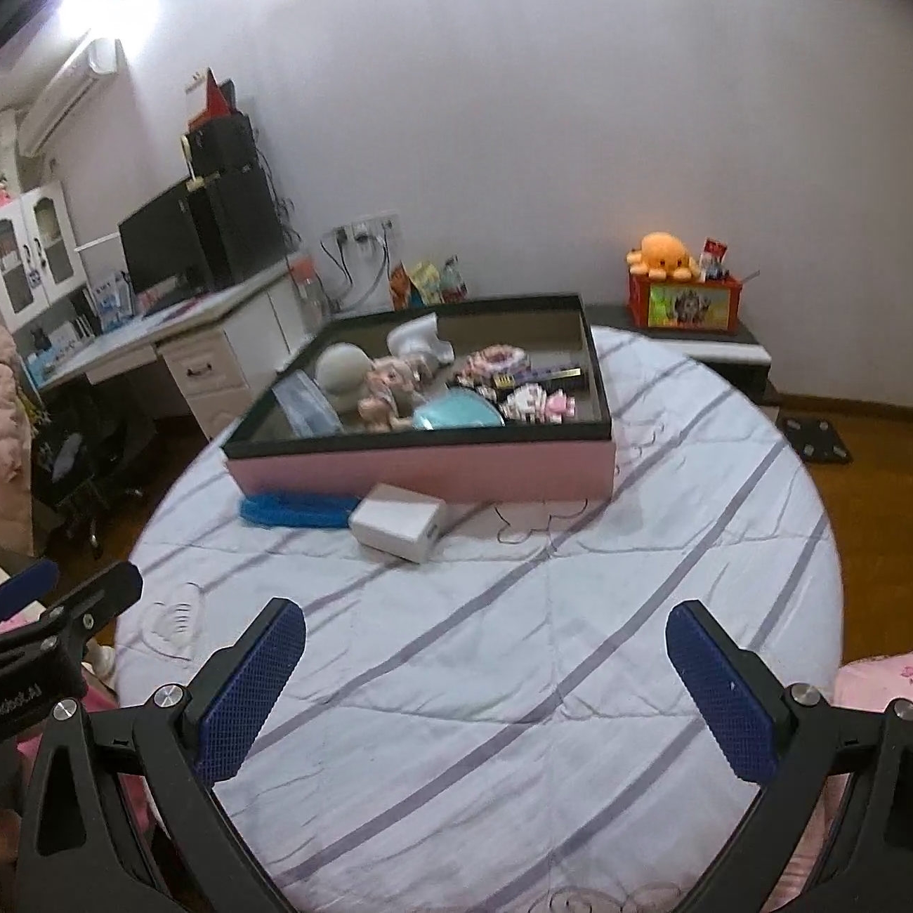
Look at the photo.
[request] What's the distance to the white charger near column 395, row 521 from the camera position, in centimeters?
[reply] I'd estimate 25.5 cm.
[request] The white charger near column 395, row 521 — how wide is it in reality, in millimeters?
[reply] Maybe 55 mm.
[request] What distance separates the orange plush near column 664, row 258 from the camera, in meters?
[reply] The depth is 0.995 m.
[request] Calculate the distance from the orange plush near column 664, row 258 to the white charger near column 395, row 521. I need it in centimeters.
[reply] Close to 111.8 cm.
